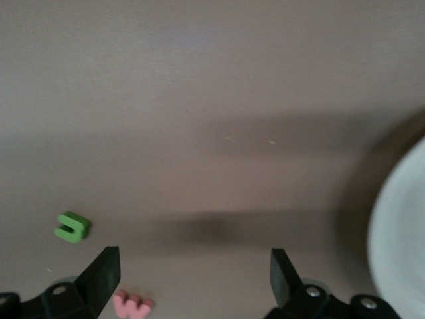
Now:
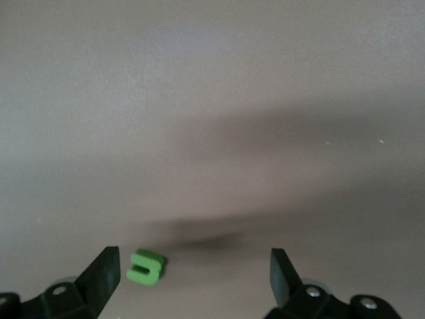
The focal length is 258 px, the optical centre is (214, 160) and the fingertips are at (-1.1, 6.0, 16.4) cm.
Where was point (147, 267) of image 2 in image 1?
[71, 227]
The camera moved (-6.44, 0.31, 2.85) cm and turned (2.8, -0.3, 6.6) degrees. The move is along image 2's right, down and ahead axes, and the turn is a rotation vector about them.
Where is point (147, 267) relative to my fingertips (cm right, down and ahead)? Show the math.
In image 1: (71, 227)
Lens distortion: small
Without the rotation = (71, 227) rotated by (-2.8, 0.3, -6.6) degrees = (80, 257)
Shift in x = 80 − 147 = -67 px
Pixels from centre = 80 − 214 = -134 px
Depth = (focal length × move right − pixels from centre × move ahead) / shift = (258 × (-6.44) − (-134) × 2.85) / (-67) = (-1661.52 − (-381.9)) / (-67) = -1279.62 / (-67) = 19.1 cm
Right of the camera = (x − centre x) × depth / focal length = (147 − 214) × 19.1 / 258 = -5.0 cm
Down from the camera = (y − centre y) × depth / focal length = (267 − 160) × 19.1 / 258 = 7.9 cm
From the fingertips = (right, down, depth) − fingertips = (-5.0, 7.9, 19.1) − (-1.1, 6.0, 16.4) = (-3.9, 1.9, 2.7) cm
If I closed now, would that point be between the fingertips? no
